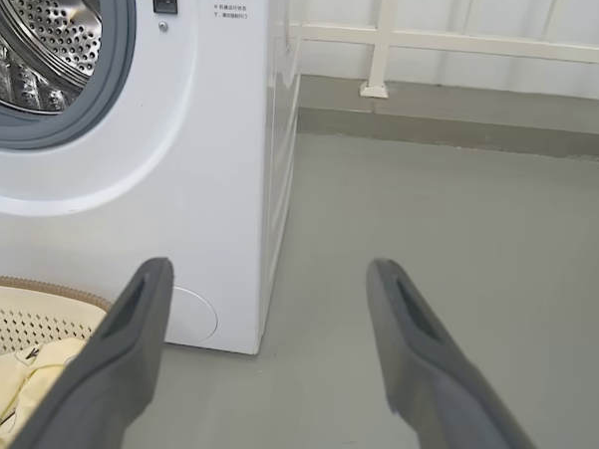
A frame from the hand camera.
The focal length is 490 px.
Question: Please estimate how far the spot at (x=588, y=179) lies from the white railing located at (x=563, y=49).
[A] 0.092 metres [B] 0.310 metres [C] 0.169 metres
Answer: [B]

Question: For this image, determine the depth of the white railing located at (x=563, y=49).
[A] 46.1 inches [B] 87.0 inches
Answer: [A]

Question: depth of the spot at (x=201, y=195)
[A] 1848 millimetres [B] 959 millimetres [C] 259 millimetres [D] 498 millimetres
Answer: [D]

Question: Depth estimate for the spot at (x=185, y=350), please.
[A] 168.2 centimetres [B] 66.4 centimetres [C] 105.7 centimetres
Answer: [B]

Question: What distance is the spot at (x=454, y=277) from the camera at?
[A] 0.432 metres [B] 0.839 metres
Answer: [B]

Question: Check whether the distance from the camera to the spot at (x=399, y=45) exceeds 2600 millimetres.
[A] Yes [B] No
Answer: [B]

